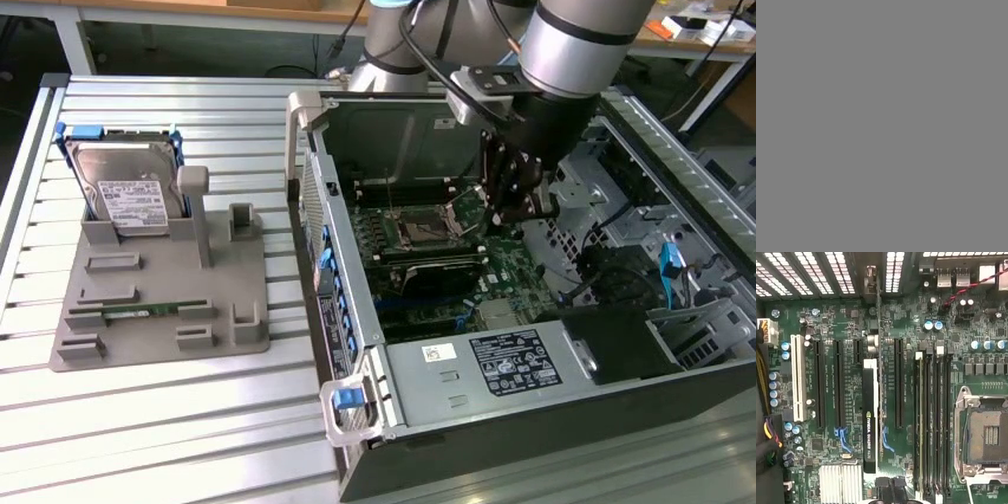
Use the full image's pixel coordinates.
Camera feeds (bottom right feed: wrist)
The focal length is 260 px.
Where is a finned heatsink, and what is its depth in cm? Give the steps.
Location: (840, 484)
Opposite edges: (820, 484), (862, 483)
Apparent size = √((862 − 820)² + (484 − 483)²) = 42 px
True size ≈ 4.5 cm
Distance = focal length × true size ÷ apparent size = 260 × 4.5 ÷ 42 = 27.9 cm
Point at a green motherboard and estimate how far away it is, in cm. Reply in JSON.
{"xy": [825, 330], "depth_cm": 26.3}
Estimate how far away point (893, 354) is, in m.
0.26
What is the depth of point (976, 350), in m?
0.26
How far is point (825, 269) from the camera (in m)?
0.20
